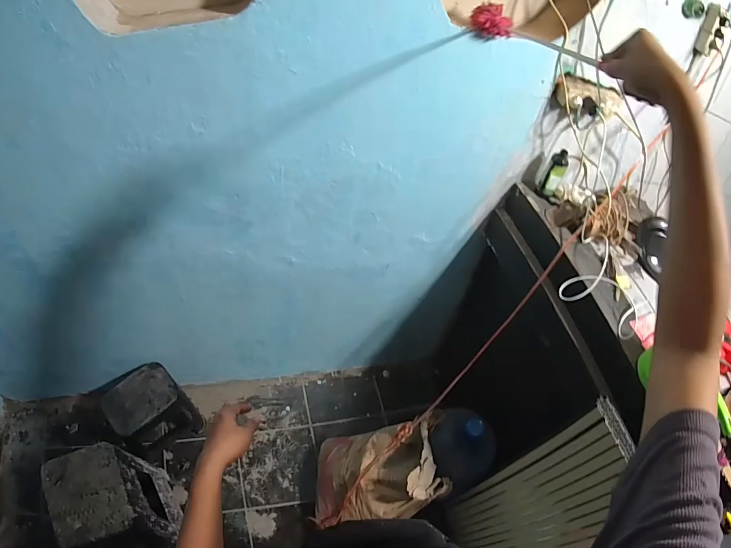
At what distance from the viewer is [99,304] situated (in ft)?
3.518

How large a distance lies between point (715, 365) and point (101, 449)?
1273 mm

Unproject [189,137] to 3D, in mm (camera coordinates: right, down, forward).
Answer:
(-363, -290, 788)

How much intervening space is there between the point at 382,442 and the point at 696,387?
3.526 feet

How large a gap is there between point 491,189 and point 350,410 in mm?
999

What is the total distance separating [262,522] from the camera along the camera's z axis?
1247 millimetres

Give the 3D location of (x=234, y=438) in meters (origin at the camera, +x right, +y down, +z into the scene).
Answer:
(-0.179, 0.222, 0.519)

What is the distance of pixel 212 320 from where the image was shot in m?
1.262

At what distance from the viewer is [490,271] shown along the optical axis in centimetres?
122.6

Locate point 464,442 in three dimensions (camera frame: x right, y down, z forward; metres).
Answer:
(0.299, 0.499, 1.158)

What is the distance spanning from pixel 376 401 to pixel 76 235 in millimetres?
1239

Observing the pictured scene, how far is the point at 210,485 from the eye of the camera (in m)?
0.455

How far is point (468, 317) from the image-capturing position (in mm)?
1412

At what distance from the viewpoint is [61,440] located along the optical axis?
1.249 m

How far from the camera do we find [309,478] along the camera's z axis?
1384 mm

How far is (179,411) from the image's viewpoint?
140.6 cm
